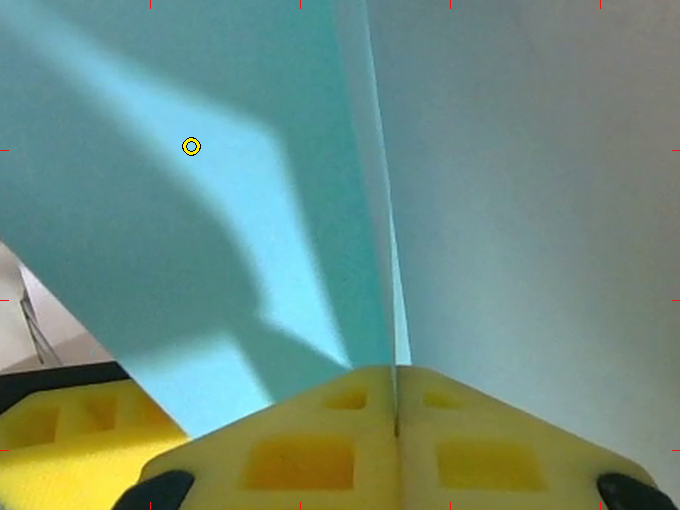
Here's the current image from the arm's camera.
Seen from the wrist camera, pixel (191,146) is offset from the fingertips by 0.036m left.
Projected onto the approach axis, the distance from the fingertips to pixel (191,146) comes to 0.035m.
